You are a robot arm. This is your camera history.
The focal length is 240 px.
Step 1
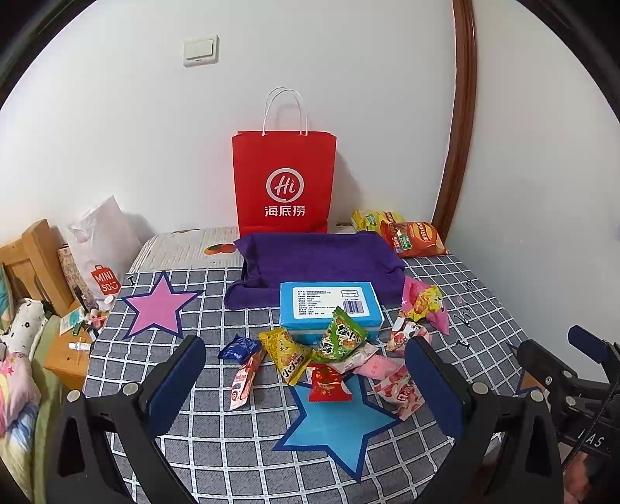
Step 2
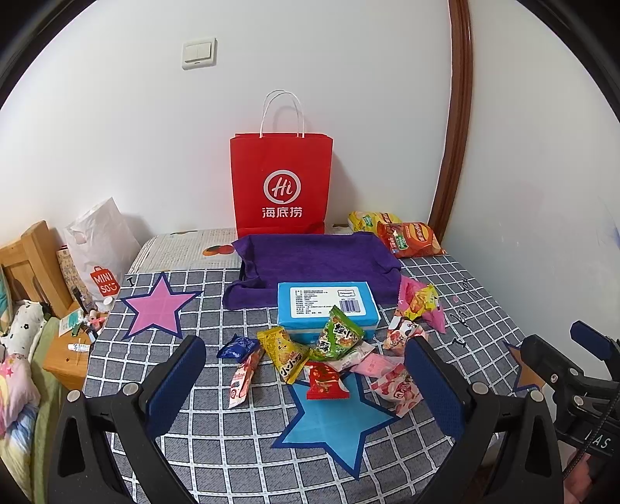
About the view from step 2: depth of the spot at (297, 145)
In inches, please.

Looks like 18.2in.

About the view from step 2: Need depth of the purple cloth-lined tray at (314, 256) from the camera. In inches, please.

I'd say 22.2in.

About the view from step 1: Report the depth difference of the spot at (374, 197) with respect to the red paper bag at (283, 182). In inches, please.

8.1in farther.

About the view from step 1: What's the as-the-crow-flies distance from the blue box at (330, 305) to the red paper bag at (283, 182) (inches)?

I get 11.9in.

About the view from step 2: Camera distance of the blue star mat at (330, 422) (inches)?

Roughly 10.2in from the viewpoint.

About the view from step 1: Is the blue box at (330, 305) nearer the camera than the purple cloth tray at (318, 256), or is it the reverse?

The blue box.

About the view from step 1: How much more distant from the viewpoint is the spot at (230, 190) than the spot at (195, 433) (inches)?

by 15.1in

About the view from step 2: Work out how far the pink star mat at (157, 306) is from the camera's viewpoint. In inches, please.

Around 15.7in.

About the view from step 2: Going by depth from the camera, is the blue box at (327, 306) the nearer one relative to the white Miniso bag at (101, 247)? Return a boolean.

True

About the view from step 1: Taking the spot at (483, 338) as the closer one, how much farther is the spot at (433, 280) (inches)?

Roughly 5.8in farther from the camera.

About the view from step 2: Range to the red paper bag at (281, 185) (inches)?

Roughly 20.1in.

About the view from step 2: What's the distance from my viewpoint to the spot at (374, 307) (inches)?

Depth: 14.2in.

